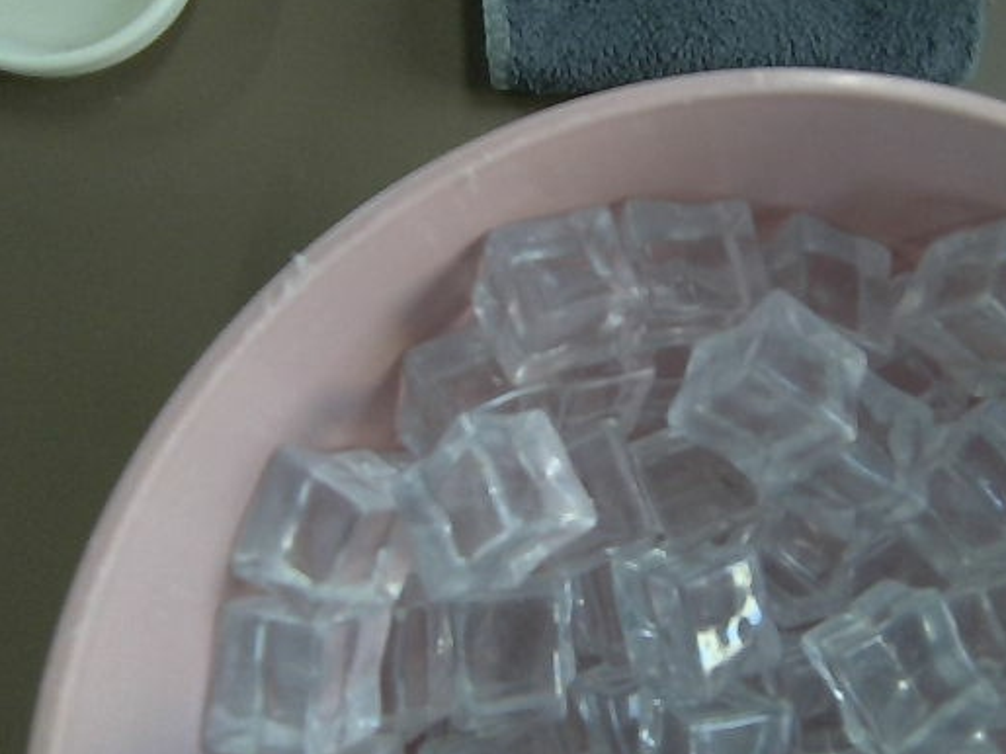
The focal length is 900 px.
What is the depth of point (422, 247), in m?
0.135
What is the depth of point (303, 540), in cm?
14.9
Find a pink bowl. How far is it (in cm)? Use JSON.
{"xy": [897, 159], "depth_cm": 14.1}
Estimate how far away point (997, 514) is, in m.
0.162
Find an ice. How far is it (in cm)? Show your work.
Pixel: (770, 387)
Opposite edges: (700, 340), (849, 440)
Size in pixels = sqrt((849 - 700)^2 + (440 - 340)^2) = 179 px
Actual size: about 3.1 cm
Distance = focal length * actual size / size in pixels = 900 * 3.1 / 179 = 15.6 cm
